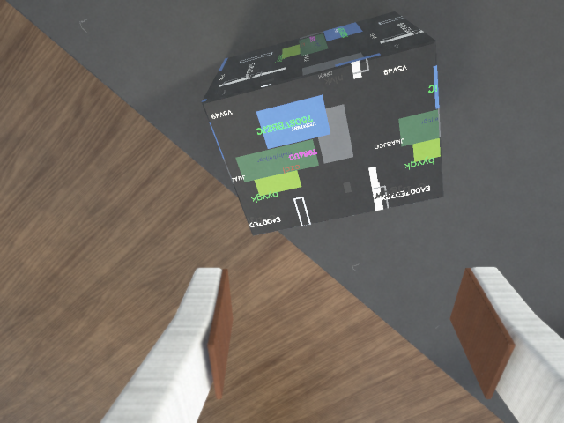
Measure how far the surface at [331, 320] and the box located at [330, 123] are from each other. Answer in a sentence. I'd say 1.41 metres.
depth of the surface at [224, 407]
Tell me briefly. Maybe 1.86 metres.
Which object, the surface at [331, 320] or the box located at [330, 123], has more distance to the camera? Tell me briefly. Probably the surface at [331, 320].
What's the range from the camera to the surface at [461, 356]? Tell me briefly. Somewhere near 0.41 metres.
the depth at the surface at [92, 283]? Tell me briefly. 1.43 metres, roughly.
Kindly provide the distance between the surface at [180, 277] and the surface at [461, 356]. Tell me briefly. Somewhere around 1.13 metres.
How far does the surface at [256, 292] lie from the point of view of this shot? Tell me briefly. Maybe 1.44 metres.
